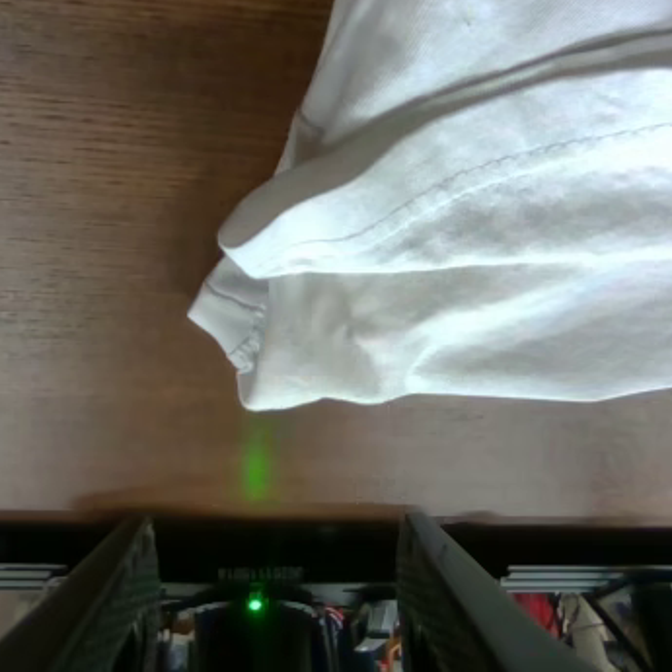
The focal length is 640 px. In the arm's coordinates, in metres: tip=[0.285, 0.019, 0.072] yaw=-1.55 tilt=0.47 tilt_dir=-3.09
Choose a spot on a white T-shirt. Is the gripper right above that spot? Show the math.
White T-shirt: at (573, 215)
Going straight down, the gripper lands at: (278, 265)
Error right in the image ≈ 0.057 m
Error up in the image ≈ 0.012 m
Image right, in the arm's axes = (cos(yaw), sin(yaw)) = (cos(-1.55), sin(-1.55)) = (0.021, -1.000)
Image up, in the arm's axes = (-sin(yaw), cos(yaw)) = (1.000, 0.021)
Move = error right × image right + error up × image up = 0.057 × (0.021, -1.000) + 0.012 × (1.000, 0.021) = (0.013, -0.057) m
Target = tip + move = (0.285, 0.019) + (0.013, -0.057) = (0.298, -0.038) m
Length of the move = √(0.013² + (-0.057)²) = 0.058 m
Lined up (within 0.02 m)? 0.058 ≥ 0.02, so no
